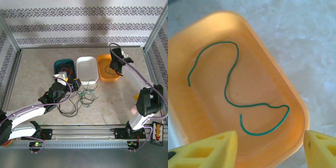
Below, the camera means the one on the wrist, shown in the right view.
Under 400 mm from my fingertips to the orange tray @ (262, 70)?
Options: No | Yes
Yes
